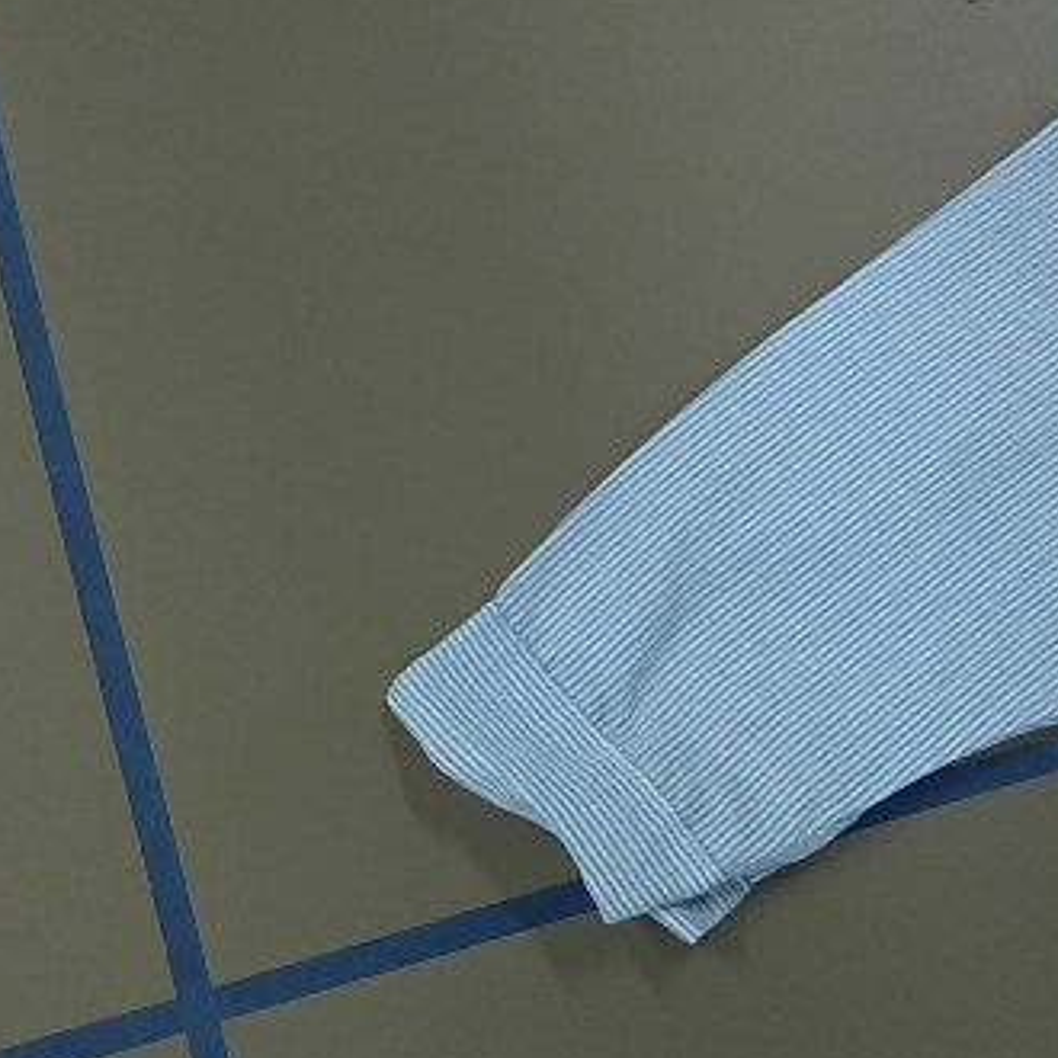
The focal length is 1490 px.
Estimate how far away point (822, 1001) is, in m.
0.436
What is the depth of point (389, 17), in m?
0.475
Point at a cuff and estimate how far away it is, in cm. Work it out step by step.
Pixel: (479, 703)
Edge pixels: (433, 650), (660, 907)
Size in the image = √((660 - 433)² + (907 - 650)²) = 343 px
Real size ≈ 10.0 cm
Distance = focal length · real size / size in the image = 1490 · 10.0 / 343 = 43.4 cm
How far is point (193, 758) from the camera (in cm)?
43.7
